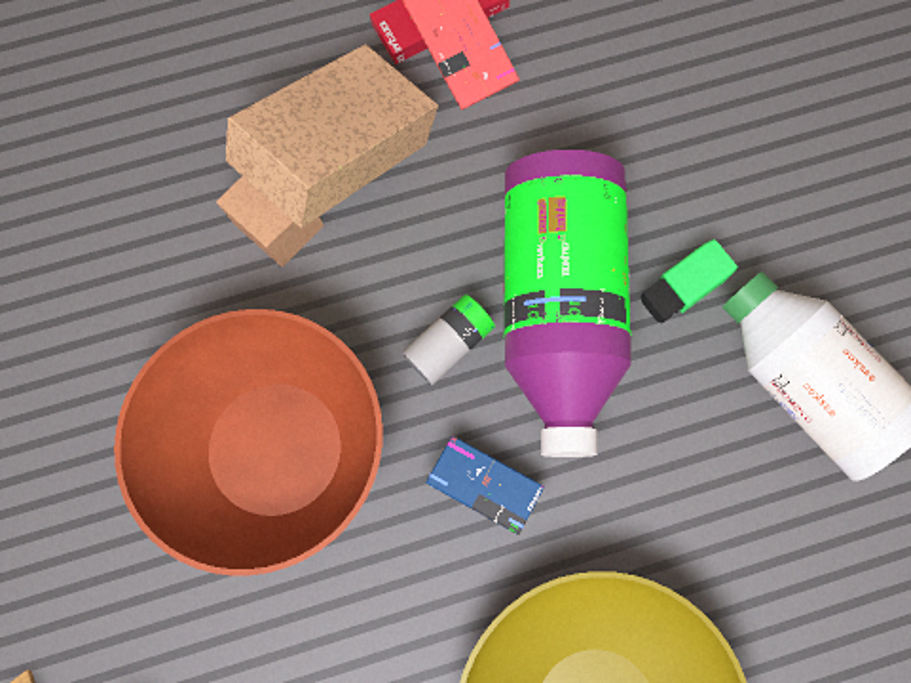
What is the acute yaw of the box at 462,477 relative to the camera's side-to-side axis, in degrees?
~30°
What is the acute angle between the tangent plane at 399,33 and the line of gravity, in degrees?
~90°
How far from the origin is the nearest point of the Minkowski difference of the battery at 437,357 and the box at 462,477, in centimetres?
~3.2 cm
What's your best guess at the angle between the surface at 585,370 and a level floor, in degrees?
~37°
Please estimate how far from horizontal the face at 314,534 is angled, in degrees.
~65°
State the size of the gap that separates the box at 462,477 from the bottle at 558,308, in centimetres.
~1.5 cm
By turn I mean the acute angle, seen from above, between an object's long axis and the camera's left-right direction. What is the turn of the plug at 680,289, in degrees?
~36°
